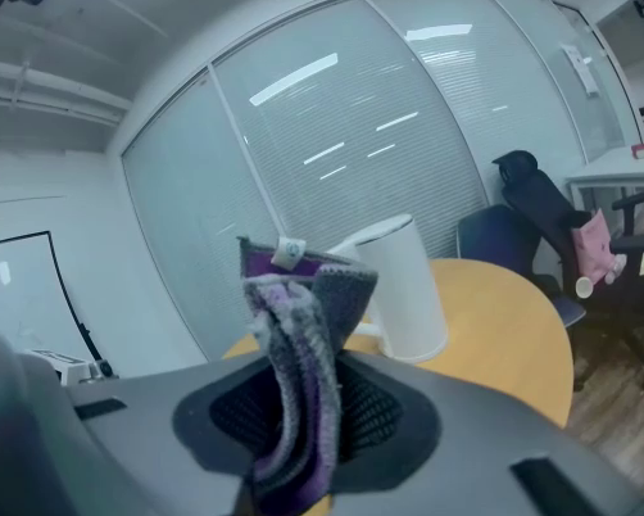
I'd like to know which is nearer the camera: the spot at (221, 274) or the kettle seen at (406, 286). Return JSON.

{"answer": "kettle seen at (406, 286)"}

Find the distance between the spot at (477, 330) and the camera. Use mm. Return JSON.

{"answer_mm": 317}

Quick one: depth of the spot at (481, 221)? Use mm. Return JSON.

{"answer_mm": 778}

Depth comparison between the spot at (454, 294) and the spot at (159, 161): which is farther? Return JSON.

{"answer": "spot at (159, 161)"}

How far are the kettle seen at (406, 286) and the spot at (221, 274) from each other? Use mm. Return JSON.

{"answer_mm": 1116}

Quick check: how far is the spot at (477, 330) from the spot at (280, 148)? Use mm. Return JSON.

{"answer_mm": 1080}

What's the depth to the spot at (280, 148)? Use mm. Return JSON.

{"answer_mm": 921}

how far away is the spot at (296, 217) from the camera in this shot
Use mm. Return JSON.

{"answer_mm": 991}

